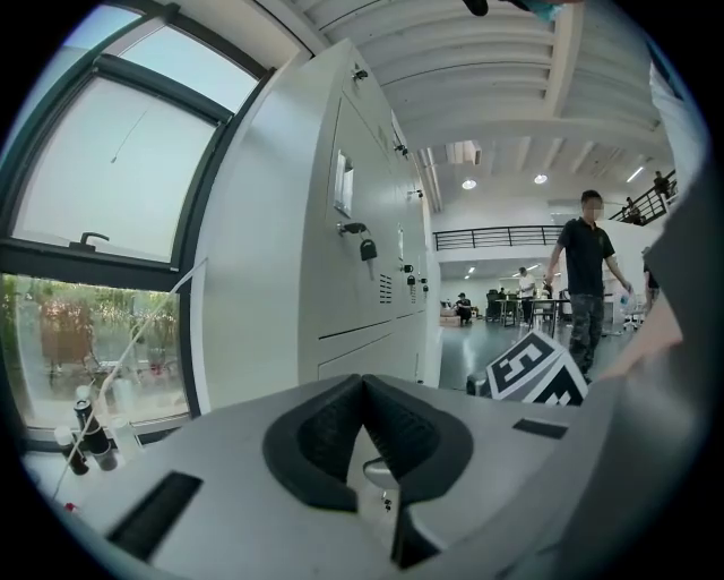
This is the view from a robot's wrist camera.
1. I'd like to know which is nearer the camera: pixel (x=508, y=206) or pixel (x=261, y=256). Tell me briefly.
That would be pixel (x=261, y=256).
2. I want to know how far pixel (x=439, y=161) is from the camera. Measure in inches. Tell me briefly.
Maybe 165 inches.
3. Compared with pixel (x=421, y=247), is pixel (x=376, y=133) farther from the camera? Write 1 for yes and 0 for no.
0
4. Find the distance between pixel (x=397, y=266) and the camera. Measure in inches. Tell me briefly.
Estimated at 18 inches.
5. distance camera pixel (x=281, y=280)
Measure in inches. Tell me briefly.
About 7 inches.
